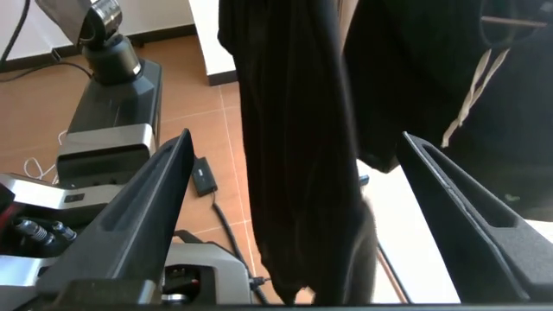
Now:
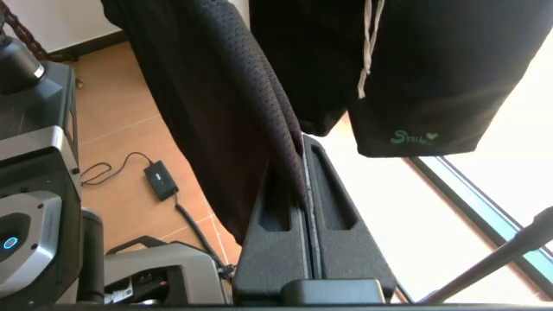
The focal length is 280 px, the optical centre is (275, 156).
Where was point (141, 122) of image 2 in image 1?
[192, 116]
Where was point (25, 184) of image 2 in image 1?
[114, 176]
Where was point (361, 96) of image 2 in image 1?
[444, 145]
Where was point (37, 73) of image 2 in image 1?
[135, 70]
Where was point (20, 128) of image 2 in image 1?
[115, 120]
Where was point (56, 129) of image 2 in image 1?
[147, 127]
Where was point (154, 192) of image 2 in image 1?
[194, 187]
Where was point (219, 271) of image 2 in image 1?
[250, 281]
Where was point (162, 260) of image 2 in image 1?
[197, 258]
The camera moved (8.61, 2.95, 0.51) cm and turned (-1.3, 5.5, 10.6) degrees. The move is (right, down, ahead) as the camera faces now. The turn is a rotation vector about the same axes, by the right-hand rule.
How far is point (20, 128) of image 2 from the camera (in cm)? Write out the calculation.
In image 1: (115, 120)
Lens distortion: too large to triangulate
Depth ≈ 45.6 cm
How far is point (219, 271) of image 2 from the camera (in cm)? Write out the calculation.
In image 1: (250, 281)
Lens distortion: small
With the camera's turn undone = (250, 281) rotated by (1.3, -5.5, -10.6) degrees = (246, 280)
Parallax in x = 246 - 219 = 27 px
Pixels from centre = 246 - 275 = -29 px
Depth = (focal length · move right - pixels from centre · move ahead) / parallax = (280 · 8.61 - (-29) · 0.51) / 27 = (2410.8 - (-14.79)) / 27 = 2425.59 / 27 = 89.8 cm
